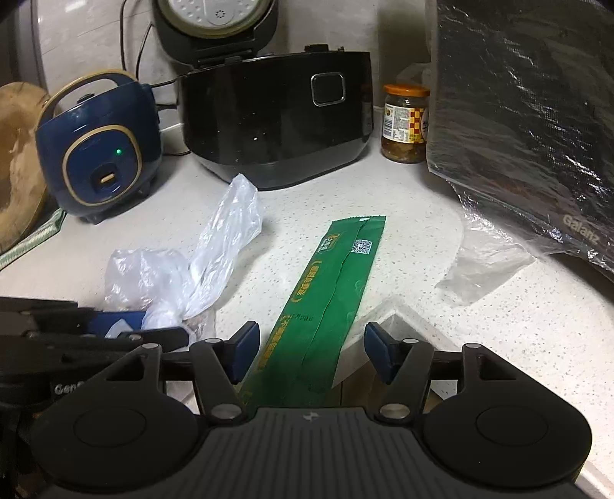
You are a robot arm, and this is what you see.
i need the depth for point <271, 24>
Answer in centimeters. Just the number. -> 45.1
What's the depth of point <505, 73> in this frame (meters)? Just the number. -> 0.172
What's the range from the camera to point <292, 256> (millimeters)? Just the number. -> 267
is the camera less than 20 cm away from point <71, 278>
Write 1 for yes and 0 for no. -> 0
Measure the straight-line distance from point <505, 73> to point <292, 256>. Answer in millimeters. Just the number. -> 269
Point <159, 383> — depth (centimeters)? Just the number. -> 6.6
